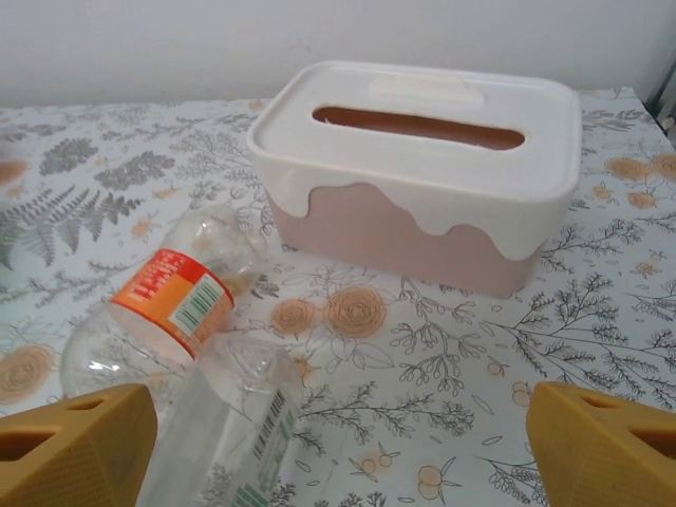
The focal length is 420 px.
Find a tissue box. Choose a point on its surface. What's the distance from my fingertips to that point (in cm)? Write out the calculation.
Where the fingertips would meet: at (341, 404), depth ≈ 9.4 cm
Tissue box: at (433, 174), depth ≈ 21.9 cm
Ahead = object depth - fingertip depth = 21.9 - 9.4 = 12.5 cm
Right of the fingertips ≈ 4.9 cm
Down from the fingertips ≈ -7.5 cm
Total distance = √(ahead² + right² + down²) = √(12.5² + 4.9² + (-7.5)²) = 15.4 cm
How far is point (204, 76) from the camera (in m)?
0.507
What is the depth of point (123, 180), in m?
0.385
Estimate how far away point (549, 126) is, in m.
0.242
